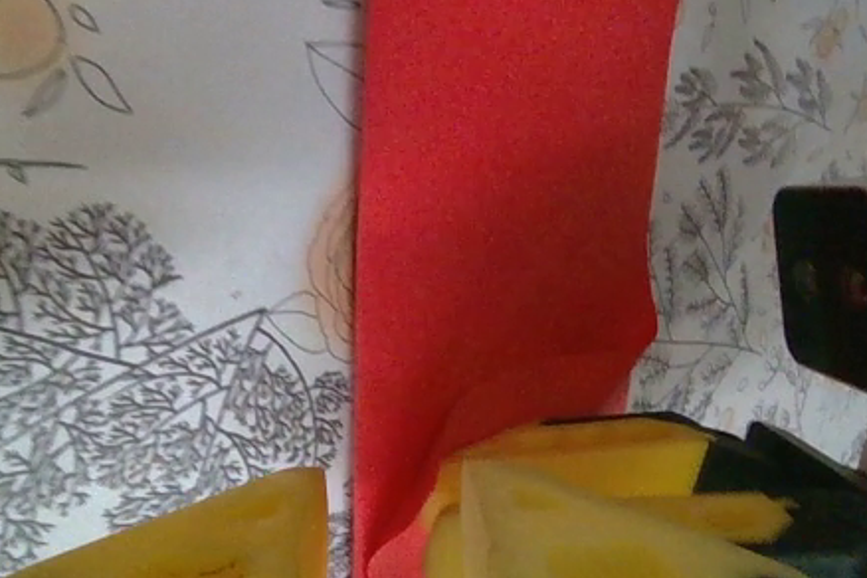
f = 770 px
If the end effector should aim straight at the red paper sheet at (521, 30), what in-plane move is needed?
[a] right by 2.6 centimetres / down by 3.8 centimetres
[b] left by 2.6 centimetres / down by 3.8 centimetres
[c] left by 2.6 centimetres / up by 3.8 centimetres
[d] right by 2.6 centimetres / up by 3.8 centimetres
d
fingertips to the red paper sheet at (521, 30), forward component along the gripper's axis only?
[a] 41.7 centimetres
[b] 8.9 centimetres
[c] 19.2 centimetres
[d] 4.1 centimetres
b
